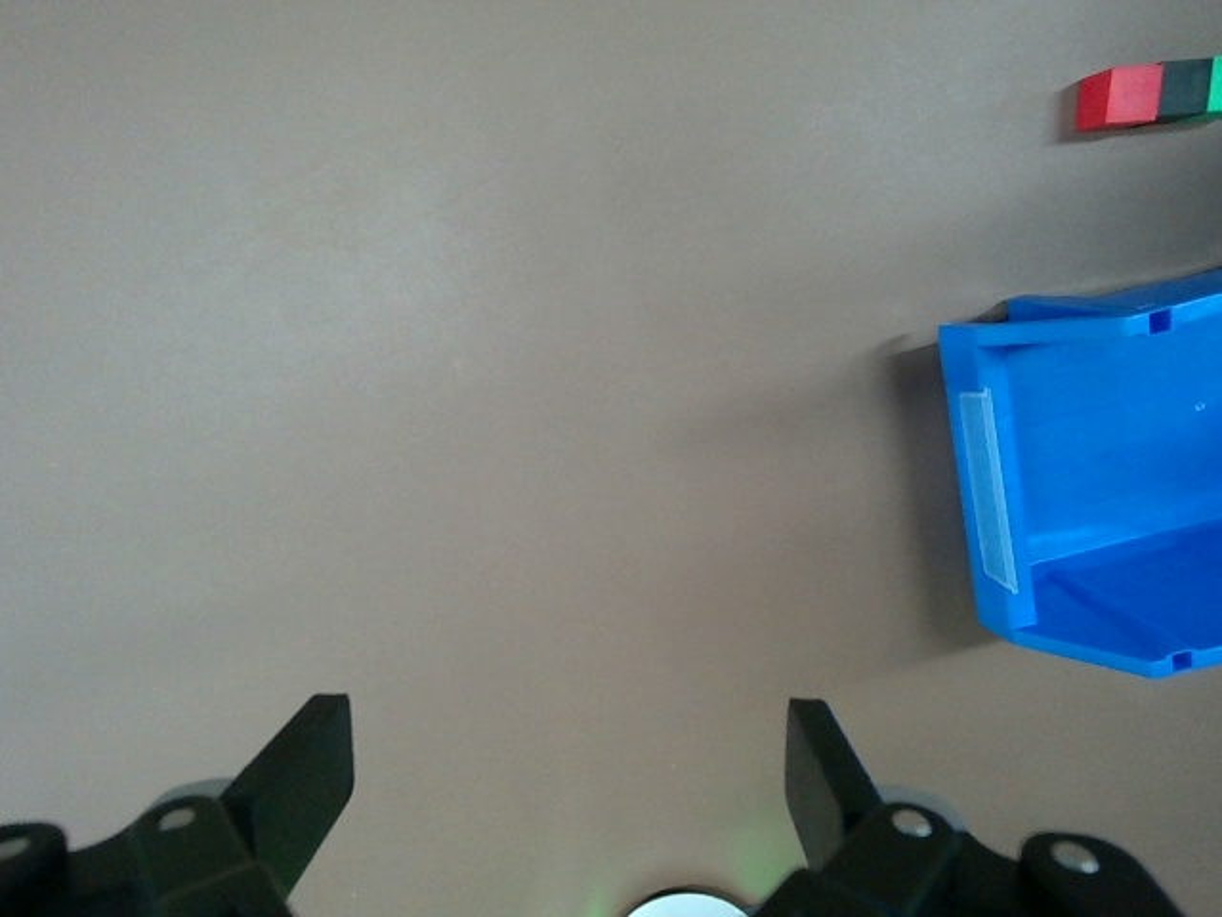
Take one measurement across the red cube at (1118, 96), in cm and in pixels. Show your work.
True size ≈ 4.0 cm
Edge pixels: (1116, 67), (1122, 127)
Apparent size = √((1122 - 1116)² + (127 - 67)²) = 60 px
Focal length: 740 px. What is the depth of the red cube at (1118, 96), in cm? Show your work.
Distance from the camera = focal length × true size / apparent size = 740 × 4.0 / 60 = 49.3 cm
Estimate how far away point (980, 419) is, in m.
0.517
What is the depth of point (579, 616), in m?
0.611
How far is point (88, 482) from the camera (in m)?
0.578
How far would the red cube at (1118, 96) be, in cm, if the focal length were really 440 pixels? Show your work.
Distance from the camera = focal length × true size / apparent size = 440 × 4.0 / 60 = 29.3 cm
